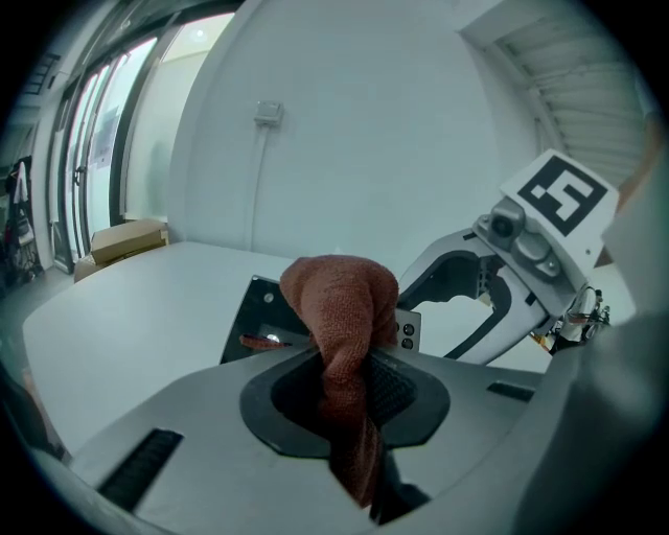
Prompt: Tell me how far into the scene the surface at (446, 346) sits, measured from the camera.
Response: 0.311 metres

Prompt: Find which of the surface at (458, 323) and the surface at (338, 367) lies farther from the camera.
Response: The surface at (458, 323)

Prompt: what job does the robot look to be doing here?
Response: It seems to be handling a brown cloth, maybe wiping or moving it near the object on the table.

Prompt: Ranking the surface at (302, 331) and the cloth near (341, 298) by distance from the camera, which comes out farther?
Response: The surface at (302, 331)

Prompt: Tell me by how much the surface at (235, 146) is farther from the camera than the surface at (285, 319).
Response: 0.299 metres

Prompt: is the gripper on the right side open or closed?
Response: Its jaws are open, with nothing between them.

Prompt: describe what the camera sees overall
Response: A wrist or gripper view over a white table in a bright room with white walls and glass doors at the left. Reddish-brown fabric is held in the near jaws, in front of a dark and silver object on the table. A second gripper with a black and white square marker reaches in from the right.

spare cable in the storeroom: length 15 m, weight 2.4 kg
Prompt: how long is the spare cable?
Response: 15 m

